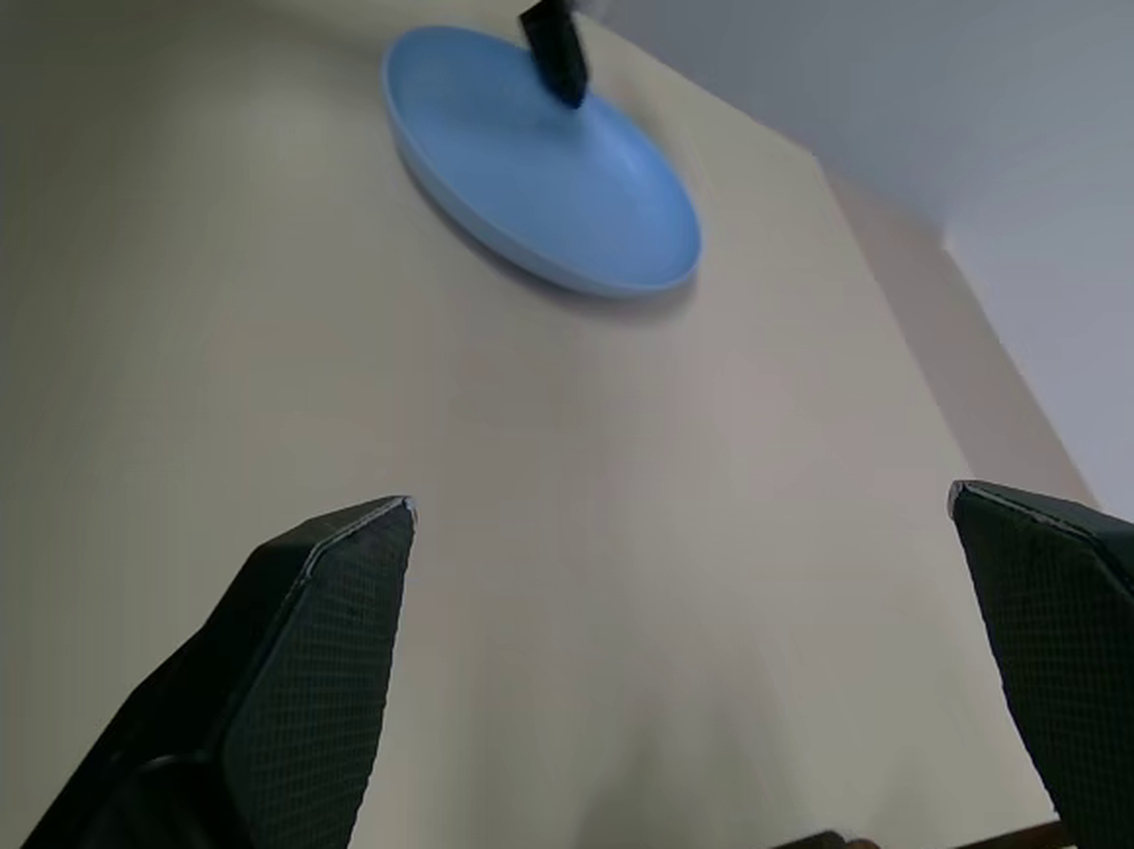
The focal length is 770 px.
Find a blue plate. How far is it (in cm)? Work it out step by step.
Position in the image: (567, 190)
Edge pixels: (383, 64), (692, 270)
Span in the image = √((692 − 383)² + (270 − 64)²) = 371 px
Real span ≈ 18.7 cm
Depth = focal length × real span / span in the image = 770 × 18.7 / 371 = 38.8 cm
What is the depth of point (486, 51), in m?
0.427
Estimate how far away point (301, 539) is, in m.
0.076
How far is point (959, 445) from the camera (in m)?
0.551
